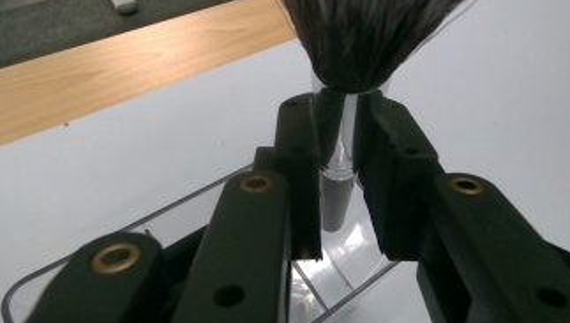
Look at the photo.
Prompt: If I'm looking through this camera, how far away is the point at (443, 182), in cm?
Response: roughly 7.8 cm

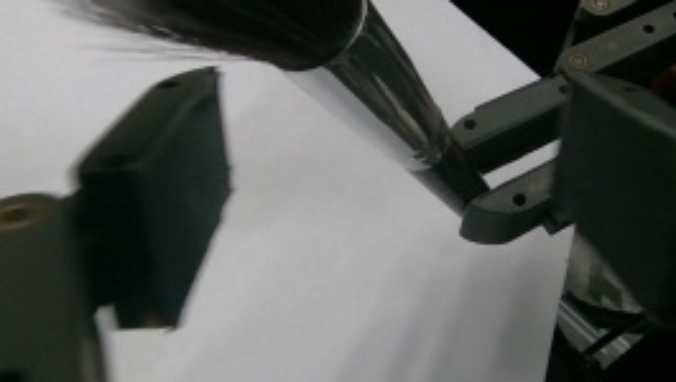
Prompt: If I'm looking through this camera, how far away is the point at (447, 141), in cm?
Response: roughly 10.8 cm

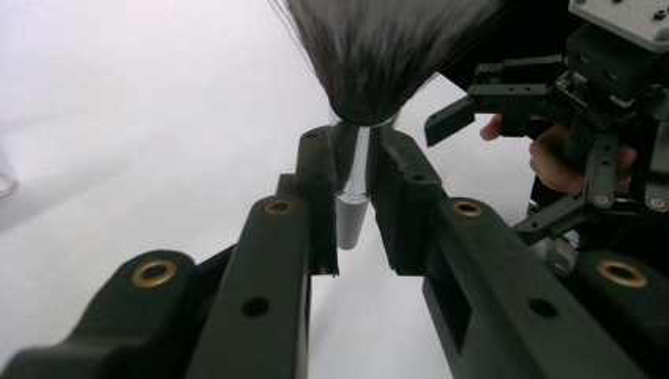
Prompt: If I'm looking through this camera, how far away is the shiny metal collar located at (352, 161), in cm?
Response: roughly 9.8 cm

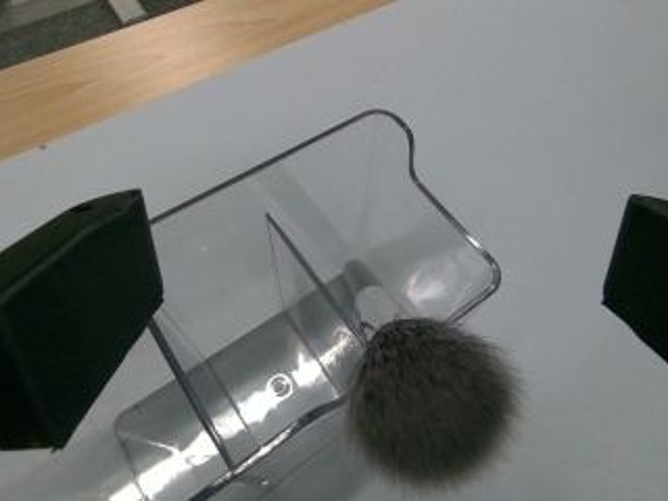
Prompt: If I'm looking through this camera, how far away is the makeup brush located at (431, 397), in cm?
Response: roughly 6.7 cm

